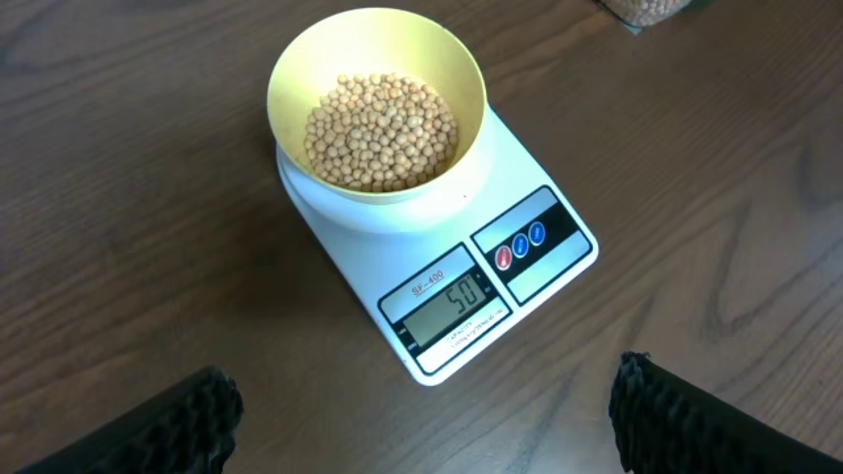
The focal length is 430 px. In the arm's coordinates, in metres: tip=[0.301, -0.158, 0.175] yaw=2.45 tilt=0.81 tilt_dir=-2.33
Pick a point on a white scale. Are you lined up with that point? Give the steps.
White scale: at (455, 271)
Spot straight below the gripper: (400, 393)
Error right in the picture: about 0.032 m
Error up in the picture: about 0.073 m
Picture right, in the arm's axes = (cos(yaw), sin(yaw)) = (cos(2.45), sin(2.45)) = (-0.770, 0.638)
Picture up, in the arm's axes = (-sin(yaw), cos(yaw)) = (-0.638, -0.770)
Move = error right * picture right + error up * picture up = 0.032 * (-0.770, 0.638) + 0.073 * (-0.638, -0.770) = (-0.071, -0.036) m
Goal = tip + move = (0.301, -0.158) + (-0.071, -0.036) = (0.230, -0.194) m
Distance to move = sqrt((-0.071)^2 + (-0.036)^2) = 0.080 m
Lined up (within 0.02 m)? 0.080 >= 0.02, so no
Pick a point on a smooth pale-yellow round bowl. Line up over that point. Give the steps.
Smooth pale-yellow round bowl: at (366, 41)
Spot straight below the gripper: (400, 393)
Error right in the picture: about -0.029 m
Error up in the picture: about 0.204 m
Picture right, in the arm's axes = (cos(yaw), sin(yaw)) = (cos(2.45), sin(2.45)) = (-0.770, 0.638)
Picture up, in the arm's axes = (-sin(yaw), cos(yaw)) = (-0.638, -0.770)
Move = error right * picture right + error up * picture up = -0.029 * (-0.770, 0.638) + 0.204 * (-0.638, -0.770) = (-0.108, -0.176) m
Goal = tip + move = (0.301, -0.158) + (-0.108, -0.176) = (0.193, -0.334) m
Distance to move = sqrt((-0.108)^2 + (-0.176)^2) = 0.206 m
Lined up before moving (within 0.02 m)? 0.206 >= 0.02, so no
